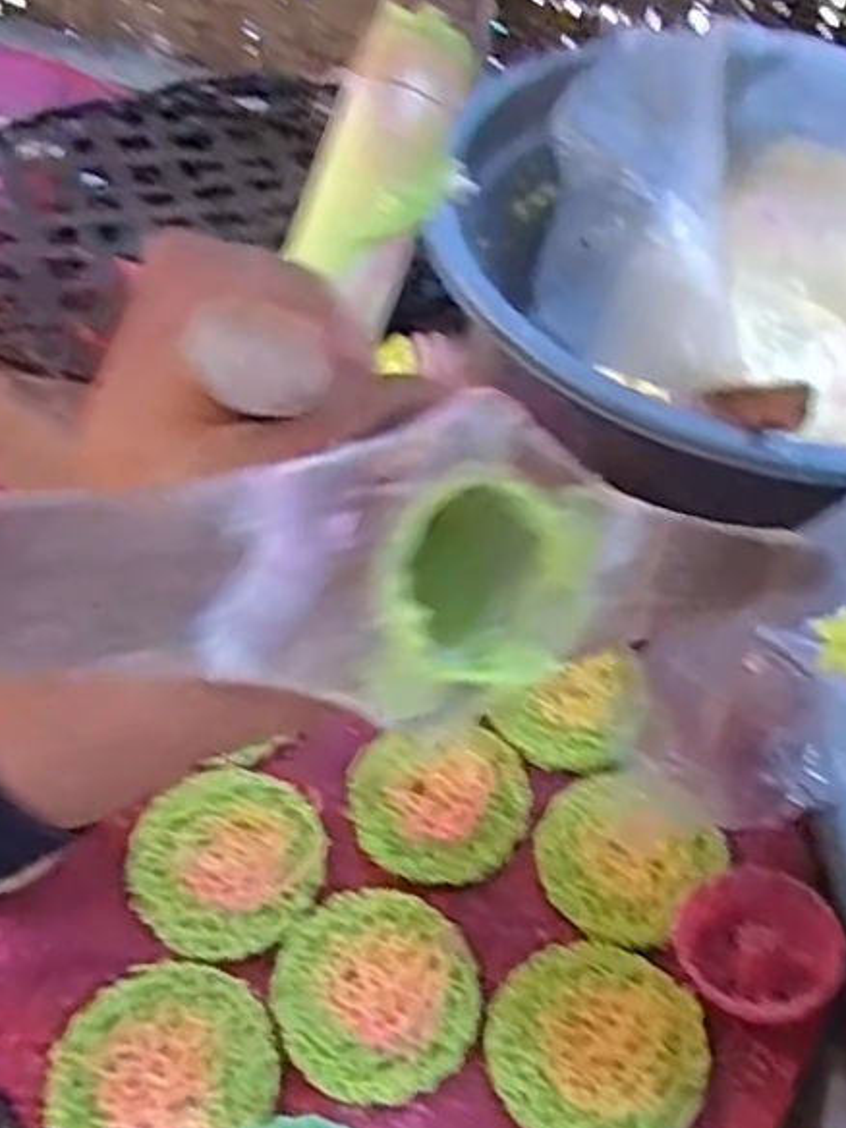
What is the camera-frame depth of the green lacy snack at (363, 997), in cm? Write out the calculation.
Opposite edges: (375, 887), (375, 1108)
Real span across the view ≈ 8.7 cm
Apparent span = 1108 − 887 = 221 px
Focal length ≈ 1080 px
Distance = focal length × real span ÷ apparent span = 1080 × 8.7 ÷ 221 = 42.5 cm
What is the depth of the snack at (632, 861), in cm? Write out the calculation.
Opposite edges: (552, 797), (702, 885)
Real span across the view ≈ 7.6 cm
Apparent span = √((702 − 552)² + (885 − 797)²) = 174 px
Distance = focal length × real span ÷ apparent span = 1080 × 7.6 ÷ 174 = 47.2 cm
